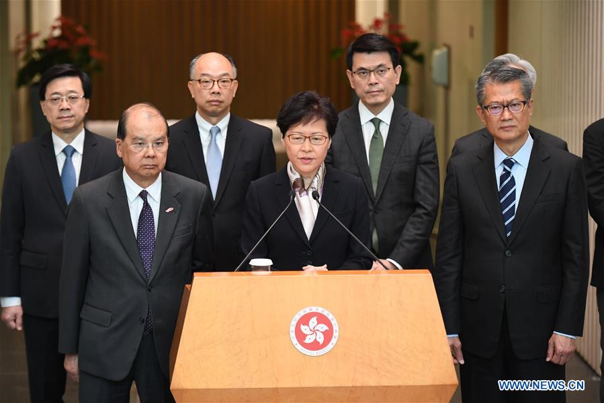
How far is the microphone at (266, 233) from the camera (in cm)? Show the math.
Opposite edges: (294, 192), (238, 271)
Real size across the view ≈ 32.9 cm
Apparent size = √((294 - 238)² + (271 - 192)²) = 97 px
Focal length ≈ 1610 px
Distance from the camera = focal length × real size / apparent size = 1610 × 32.9 / 97 = 546.1 cm
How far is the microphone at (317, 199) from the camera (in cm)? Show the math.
Opposite edges: (312, 191), (384, 269)
Real size across the view ≈ 35.0 cm
Apparent size = √((384 - 312)² + (269 - 191)²) = 106 px
Distance from the camera = focal length × real size / apparent size = 1610 × 35.0 / 106 = 531.6 cm
